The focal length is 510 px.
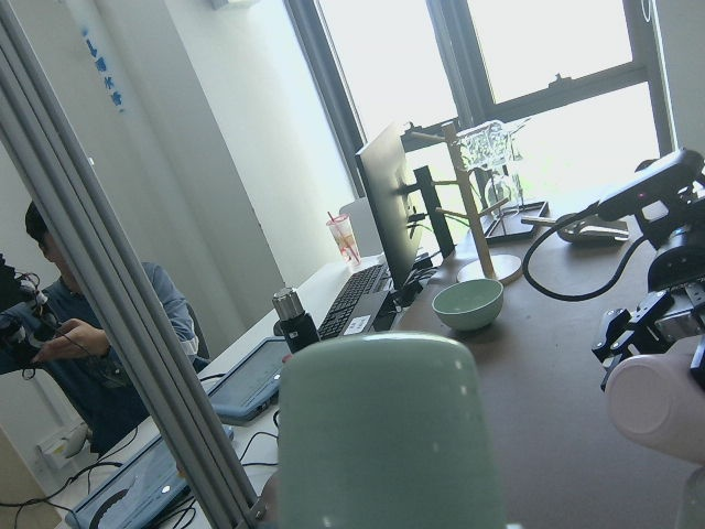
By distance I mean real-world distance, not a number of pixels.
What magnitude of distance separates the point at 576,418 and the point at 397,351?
0.754 meters

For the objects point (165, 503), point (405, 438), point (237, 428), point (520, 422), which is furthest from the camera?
point (237, 428)

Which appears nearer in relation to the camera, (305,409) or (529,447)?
(305,409)

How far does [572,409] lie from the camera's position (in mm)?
764

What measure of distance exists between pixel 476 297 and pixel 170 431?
74.1 centimetres

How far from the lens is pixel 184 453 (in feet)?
2.191

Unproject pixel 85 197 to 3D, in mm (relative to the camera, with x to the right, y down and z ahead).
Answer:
(-298, -78, 571)

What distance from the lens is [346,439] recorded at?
8.7 cm

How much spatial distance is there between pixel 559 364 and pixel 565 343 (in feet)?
0.248

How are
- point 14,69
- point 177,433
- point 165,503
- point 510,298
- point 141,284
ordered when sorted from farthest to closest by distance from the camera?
point 510,298 → point 165,503 → point 177,433 → point 141,284 → point 14,69

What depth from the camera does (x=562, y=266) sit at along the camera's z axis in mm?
1196

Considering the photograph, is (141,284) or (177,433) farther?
(177,433)

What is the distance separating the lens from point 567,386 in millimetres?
820

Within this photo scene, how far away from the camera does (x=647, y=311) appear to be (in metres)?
0.539

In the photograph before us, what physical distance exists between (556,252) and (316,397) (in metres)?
1.301

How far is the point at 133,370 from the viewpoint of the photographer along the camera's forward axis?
0.617 meters

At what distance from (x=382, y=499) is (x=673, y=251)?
0.517m

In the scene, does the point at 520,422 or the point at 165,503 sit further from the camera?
the point at 165,503

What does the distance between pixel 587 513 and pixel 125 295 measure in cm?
59.4

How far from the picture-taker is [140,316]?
2.021 ft

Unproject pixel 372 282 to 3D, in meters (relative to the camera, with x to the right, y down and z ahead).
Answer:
(0.058, 0.044, 1.502)

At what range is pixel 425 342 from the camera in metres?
0.092

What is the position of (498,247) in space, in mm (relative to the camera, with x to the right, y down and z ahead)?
(410, -57, 1447)
